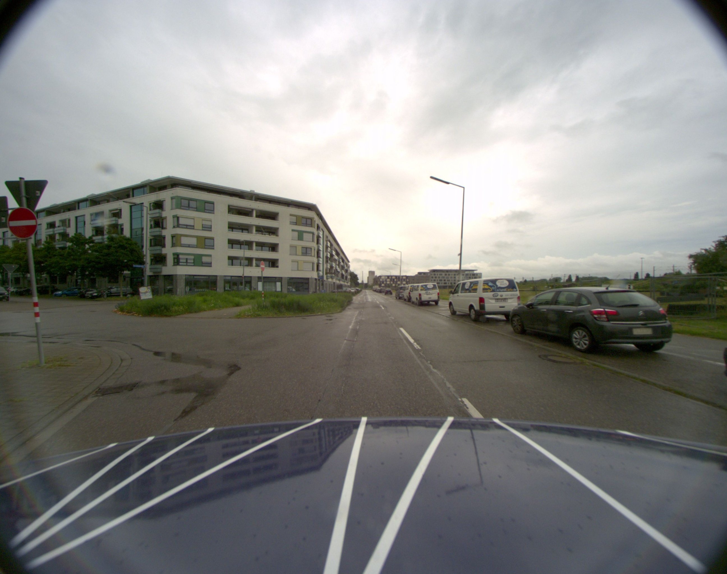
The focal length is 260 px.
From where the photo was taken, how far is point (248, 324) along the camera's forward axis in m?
11.4

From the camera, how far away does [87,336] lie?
8.92m

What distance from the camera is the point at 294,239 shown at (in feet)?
155

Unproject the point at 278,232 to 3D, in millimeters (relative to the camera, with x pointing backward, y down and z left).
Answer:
(-46571, -10404, 15810)

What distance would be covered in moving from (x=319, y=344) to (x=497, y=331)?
21.9ft

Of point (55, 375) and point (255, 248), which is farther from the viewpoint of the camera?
point (255, 248)

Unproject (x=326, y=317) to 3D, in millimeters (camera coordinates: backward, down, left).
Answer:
(-15296, 1642, 2308)

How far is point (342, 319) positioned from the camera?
13.5 metres

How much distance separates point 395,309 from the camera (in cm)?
1982

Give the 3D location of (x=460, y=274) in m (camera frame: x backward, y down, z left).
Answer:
(-17.48, -1.03, -6.56)

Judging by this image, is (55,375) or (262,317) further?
(262,317)

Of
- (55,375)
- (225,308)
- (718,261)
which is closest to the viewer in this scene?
(55,375)

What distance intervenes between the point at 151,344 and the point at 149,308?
25.7 feet

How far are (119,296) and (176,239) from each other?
33.9 ft

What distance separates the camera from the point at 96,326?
36.5 feet

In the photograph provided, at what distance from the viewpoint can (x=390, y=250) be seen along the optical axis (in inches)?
1868

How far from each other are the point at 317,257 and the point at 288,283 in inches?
326

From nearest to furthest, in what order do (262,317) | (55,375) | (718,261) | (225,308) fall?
(55,375)
(262,317)
(225,308)
(718,261)

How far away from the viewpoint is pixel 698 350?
654 cm

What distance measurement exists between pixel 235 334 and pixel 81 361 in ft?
12.6

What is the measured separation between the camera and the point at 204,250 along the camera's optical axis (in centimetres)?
3935

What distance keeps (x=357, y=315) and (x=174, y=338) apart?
903 centimetres
